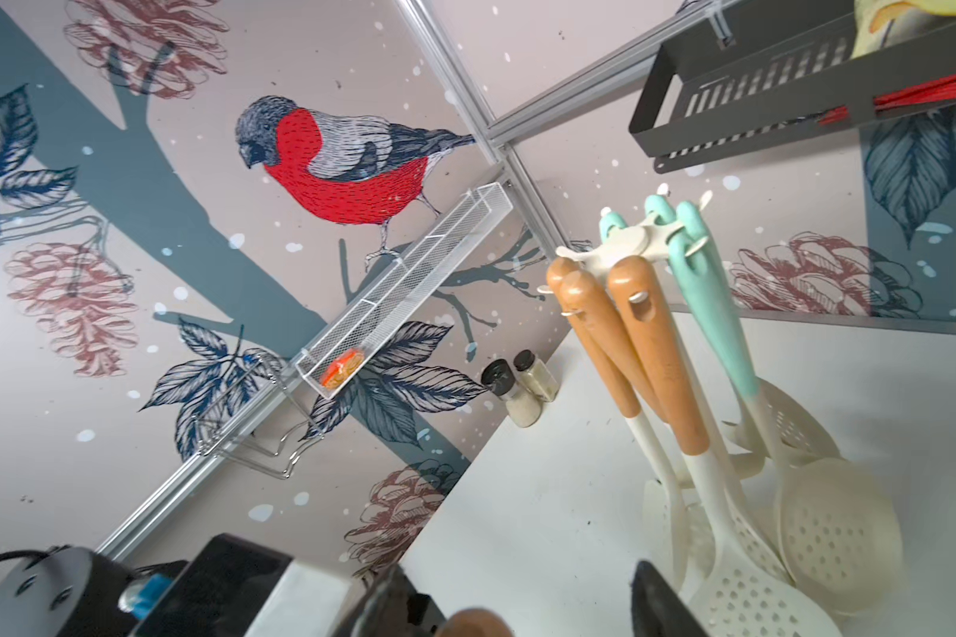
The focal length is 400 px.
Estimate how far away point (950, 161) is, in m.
0.427
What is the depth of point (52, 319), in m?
0.510
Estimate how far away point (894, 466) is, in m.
0.429
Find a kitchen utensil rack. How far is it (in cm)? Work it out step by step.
Position in the image: (370, 320)
Edges: (308, 383), (499, 183)
Size in pixels = √((499 − 308)² + (383 − 183)²) = 277 px
True size ≈ 46.2 cm
Depth = focal length × true size ÷ size in pixels = 400 × 46.2 ÷ 277 = 66.7 cm
